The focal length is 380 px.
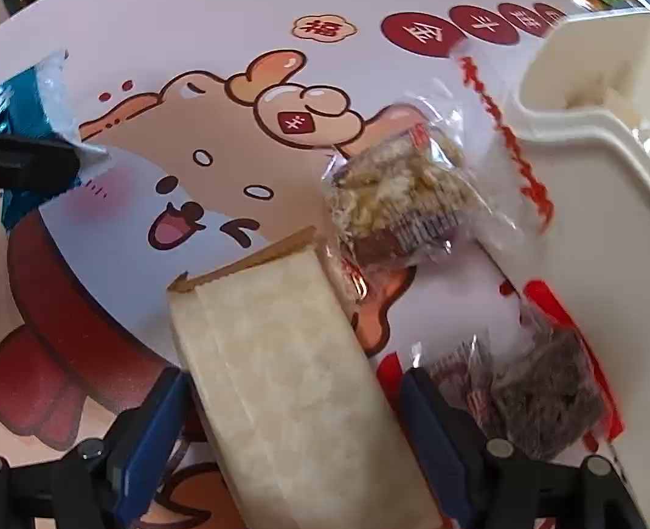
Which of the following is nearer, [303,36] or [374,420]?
[374,420]

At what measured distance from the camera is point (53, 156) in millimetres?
92

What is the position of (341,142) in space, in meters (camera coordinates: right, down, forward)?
(0.008, -0.054, 0.159)

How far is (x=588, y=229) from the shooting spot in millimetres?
85

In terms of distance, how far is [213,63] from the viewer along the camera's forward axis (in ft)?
0.576

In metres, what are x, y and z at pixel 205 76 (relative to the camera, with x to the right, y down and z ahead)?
(-0.061, -0.100, 0.171)

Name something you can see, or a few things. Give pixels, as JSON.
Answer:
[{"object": "clear nut-cluster bag", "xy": [398, 196]}]

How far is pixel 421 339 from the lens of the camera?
0.422 feet

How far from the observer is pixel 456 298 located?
0.445ft

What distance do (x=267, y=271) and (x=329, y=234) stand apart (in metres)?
0.032

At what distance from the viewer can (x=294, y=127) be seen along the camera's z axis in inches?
6.31

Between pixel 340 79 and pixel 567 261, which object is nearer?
pixel 567 261

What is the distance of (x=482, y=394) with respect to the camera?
111 millimetres

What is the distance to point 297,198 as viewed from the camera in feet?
0.479

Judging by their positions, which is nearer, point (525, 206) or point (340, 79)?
point (525, 206)

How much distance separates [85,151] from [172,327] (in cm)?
6.6

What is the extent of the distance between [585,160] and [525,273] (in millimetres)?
57
